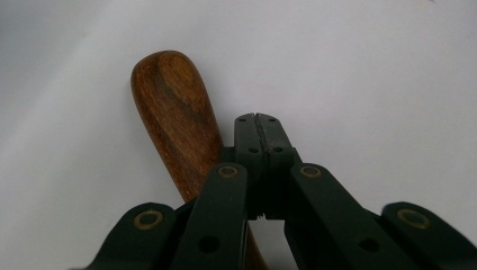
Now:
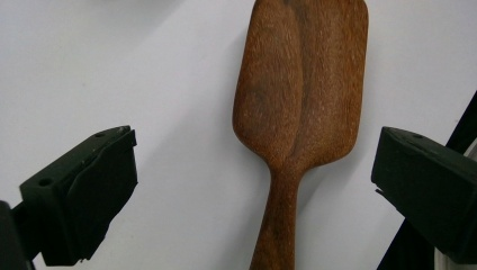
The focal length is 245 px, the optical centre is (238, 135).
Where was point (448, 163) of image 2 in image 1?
on the gripper
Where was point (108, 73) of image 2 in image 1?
out of view
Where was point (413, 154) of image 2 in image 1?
on the gripper
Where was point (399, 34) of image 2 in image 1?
[447, 143]
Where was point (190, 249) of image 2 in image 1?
out of view
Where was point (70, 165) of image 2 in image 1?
on the gripper
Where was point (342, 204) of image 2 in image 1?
out of view
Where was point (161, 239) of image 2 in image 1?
out of view
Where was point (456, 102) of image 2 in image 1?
out of view
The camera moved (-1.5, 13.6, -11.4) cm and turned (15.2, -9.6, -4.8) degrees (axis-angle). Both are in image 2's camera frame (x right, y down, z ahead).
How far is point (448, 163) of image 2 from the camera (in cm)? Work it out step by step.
Same point in image 1: it moves with the camera, so can't triangulate
Depth by eye: about 6.6 cm
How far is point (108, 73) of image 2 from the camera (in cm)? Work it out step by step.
Same point in image 1: out of view, so can't triangulate
Depth by eye: about 22.0 cm
